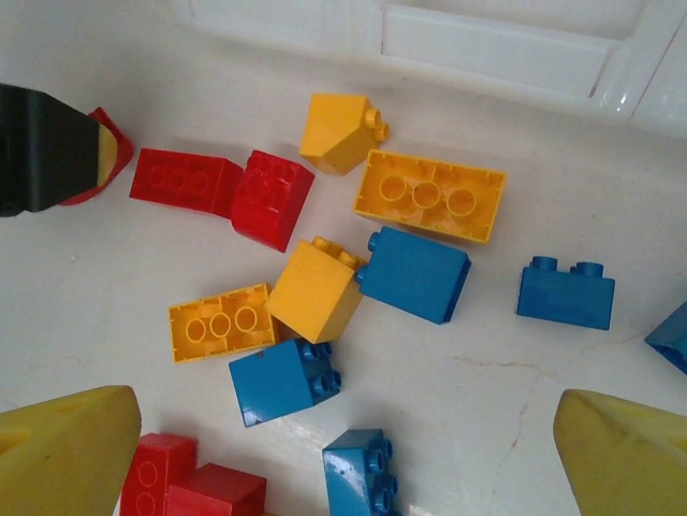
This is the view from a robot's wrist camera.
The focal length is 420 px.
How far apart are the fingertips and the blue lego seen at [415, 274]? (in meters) My estimate: 0.09 meters.
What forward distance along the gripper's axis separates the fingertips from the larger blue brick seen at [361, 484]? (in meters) Looks like 0.05 meters.
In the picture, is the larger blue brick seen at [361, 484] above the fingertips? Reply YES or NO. NO.
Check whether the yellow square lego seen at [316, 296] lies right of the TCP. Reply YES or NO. NO
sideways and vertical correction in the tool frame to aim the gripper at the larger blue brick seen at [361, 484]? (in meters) It's 0.01 meters right and 0.09 meters down.
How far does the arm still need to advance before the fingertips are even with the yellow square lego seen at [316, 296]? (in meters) 0.10 meters.
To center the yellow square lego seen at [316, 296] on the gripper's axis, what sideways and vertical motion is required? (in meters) Move 0.01 meters left and 0.03 meters down.
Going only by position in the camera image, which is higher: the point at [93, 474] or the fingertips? In the camera image, the fingertips appear higher than the point at [93, 474].
